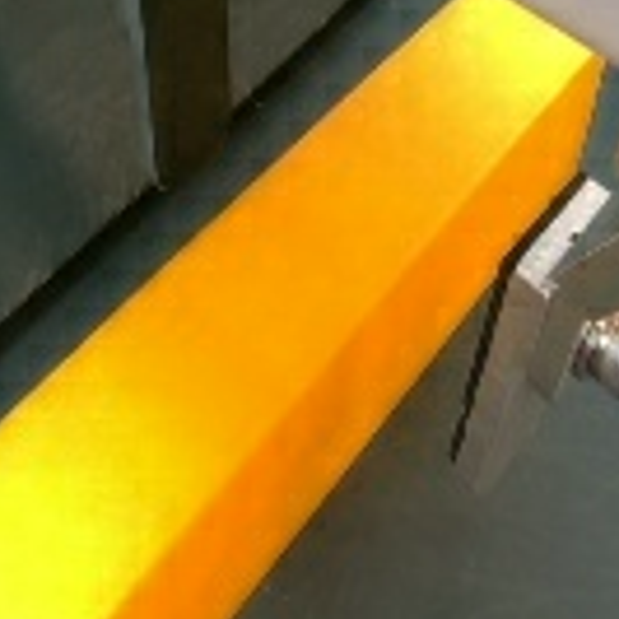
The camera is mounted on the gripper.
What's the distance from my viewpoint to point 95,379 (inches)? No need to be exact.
About 5 inches.
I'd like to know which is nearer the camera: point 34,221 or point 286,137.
Point 34,221.
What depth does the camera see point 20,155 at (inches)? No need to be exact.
About 7 inches.
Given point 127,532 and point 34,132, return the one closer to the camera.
Point 127,532.
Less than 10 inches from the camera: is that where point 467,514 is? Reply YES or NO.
YES.
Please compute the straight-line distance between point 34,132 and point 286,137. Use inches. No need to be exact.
About 3 inches.
